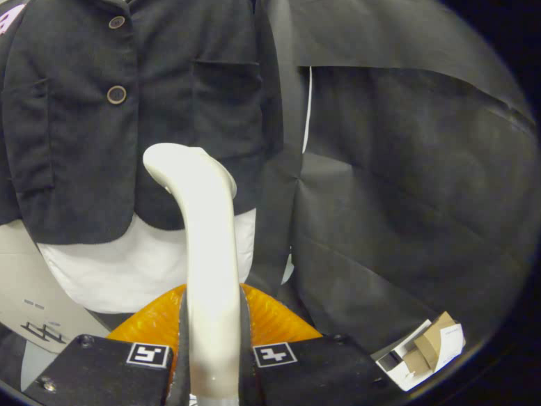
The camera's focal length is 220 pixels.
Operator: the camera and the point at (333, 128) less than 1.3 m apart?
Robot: Yes
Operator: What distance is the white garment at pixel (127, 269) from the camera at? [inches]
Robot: 10.7 in
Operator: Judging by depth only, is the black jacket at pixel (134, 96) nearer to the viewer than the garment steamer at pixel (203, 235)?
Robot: No
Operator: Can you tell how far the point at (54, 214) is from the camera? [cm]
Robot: 17.6 cm
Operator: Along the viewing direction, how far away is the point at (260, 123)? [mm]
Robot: 296 mm
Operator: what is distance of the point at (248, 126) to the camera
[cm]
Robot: 27.4 cm
